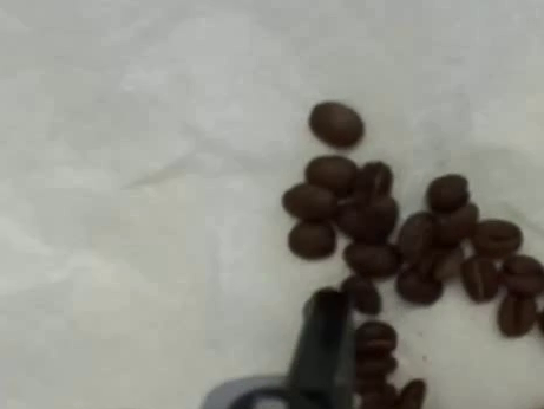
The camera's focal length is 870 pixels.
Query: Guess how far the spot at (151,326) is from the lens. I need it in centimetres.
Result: That's 18.7 centimetres.
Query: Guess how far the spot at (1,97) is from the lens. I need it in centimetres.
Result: That's 18.0 centimetres.
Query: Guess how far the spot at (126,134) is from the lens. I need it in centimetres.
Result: That's 17.7 centimetres.
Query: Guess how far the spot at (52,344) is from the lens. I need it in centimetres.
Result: That's 19.2 centimetres.
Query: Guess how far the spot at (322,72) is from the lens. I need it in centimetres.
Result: That's 16.7 centimetres.
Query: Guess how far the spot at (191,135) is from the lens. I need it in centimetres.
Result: That's 17.5 centimetres.
